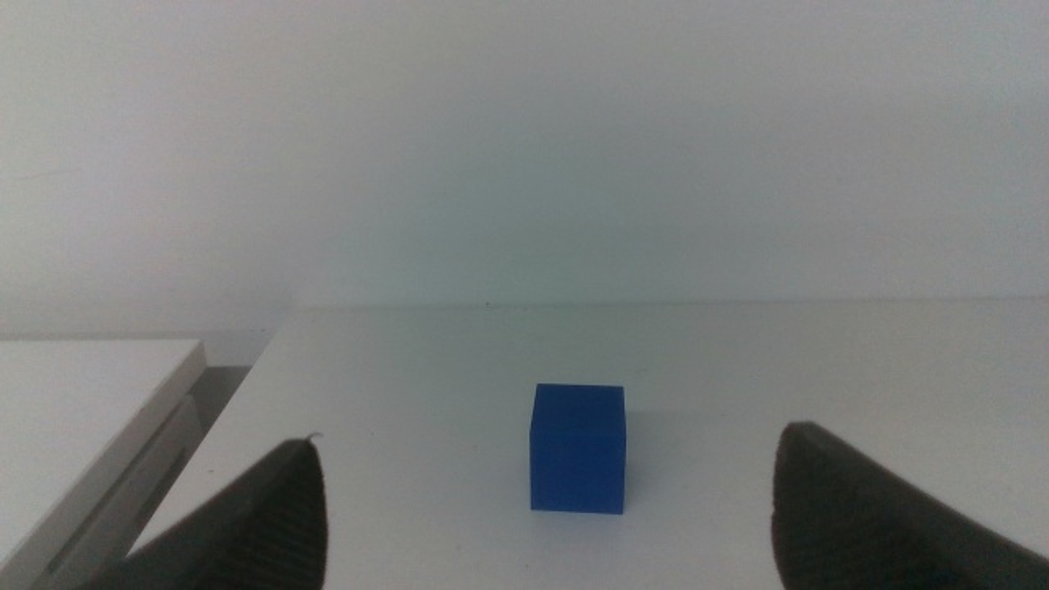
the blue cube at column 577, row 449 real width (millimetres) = 49
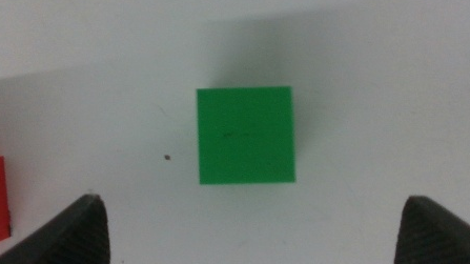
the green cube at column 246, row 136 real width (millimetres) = 49
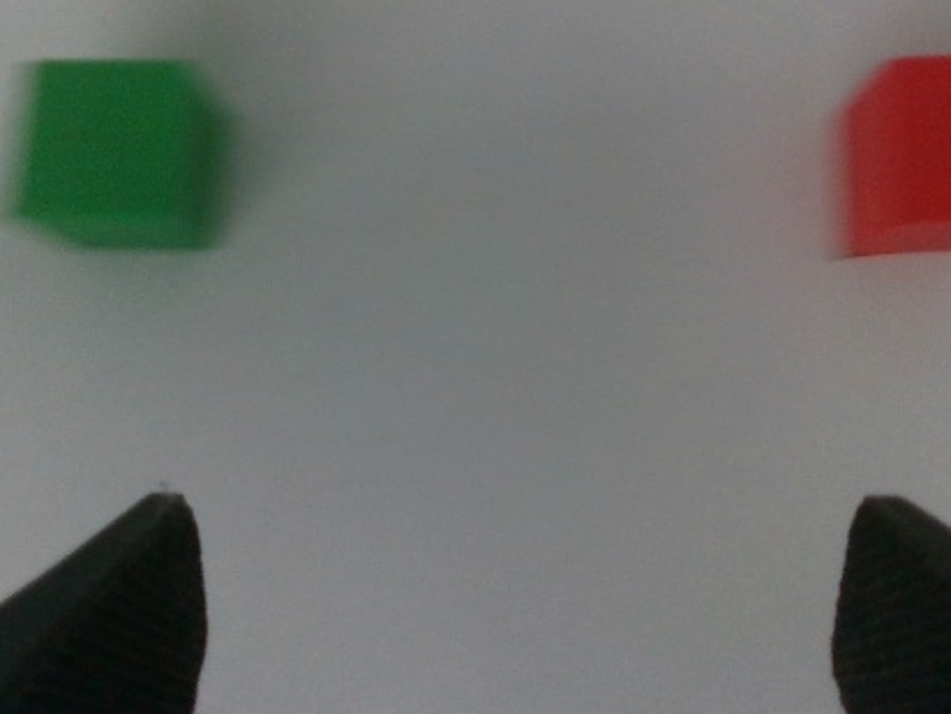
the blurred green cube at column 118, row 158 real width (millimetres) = 69
